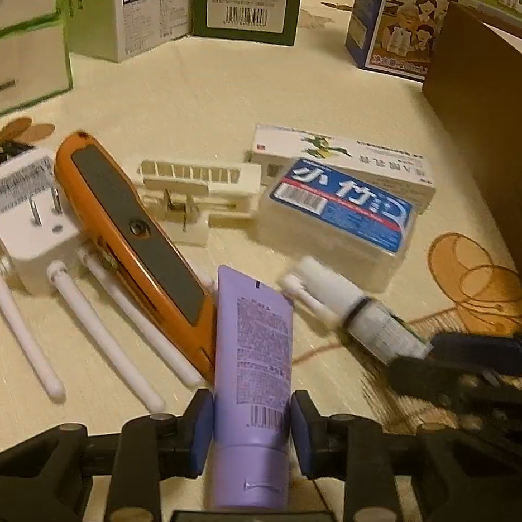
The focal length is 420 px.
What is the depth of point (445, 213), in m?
0.277
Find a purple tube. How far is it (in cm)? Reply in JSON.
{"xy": [253, 367], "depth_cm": 15.6}
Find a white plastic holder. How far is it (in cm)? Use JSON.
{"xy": [198, 194], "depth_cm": 22.4}
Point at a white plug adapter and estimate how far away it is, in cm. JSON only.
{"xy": [27, 221], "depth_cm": 19.4}
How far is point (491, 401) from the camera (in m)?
0.118
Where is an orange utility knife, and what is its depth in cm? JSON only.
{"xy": [132, 244], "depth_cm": 18.4}
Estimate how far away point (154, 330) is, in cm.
19.1
